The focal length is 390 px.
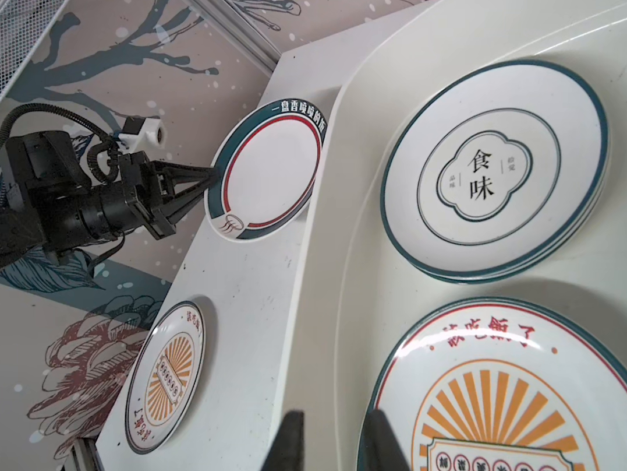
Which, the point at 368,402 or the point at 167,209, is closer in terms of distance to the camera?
the point at 368,402

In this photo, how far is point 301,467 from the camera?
0.08 meters

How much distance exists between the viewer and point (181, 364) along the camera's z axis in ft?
1.80

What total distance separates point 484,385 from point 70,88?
68.3 centimetres

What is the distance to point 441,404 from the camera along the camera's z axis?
0.890 feet

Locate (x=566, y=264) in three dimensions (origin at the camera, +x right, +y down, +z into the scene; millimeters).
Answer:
(170, 18, 256)

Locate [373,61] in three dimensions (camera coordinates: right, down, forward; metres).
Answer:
(0.058, -0.157, 0.363)

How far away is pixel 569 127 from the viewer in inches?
10.43

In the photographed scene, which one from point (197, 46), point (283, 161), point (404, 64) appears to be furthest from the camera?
point (197, 46)

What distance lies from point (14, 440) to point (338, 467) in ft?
2.02

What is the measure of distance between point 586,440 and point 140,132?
523 mm

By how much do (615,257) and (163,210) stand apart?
0.44 metres

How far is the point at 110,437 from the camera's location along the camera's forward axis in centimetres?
62.5

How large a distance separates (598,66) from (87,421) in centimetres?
84.7

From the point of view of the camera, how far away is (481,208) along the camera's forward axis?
298 mm

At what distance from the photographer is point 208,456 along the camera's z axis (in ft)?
1.48

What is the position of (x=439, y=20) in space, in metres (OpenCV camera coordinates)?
(0.112, -0.179, 0.329)

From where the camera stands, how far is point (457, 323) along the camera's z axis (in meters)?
0.27

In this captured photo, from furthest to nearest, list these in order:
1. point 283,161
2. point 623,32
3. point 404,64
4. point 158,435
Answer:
point 158,435 > point 283,161 > point 404,64 > point 623,32

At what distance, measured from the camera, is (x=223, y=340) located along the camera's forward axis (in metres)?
0.52

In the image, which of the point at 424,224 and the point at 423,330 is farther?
the point at 424,224

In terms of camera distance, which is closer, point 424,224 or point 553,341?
point 553,341

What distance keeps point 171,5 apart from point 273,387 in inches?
24.70
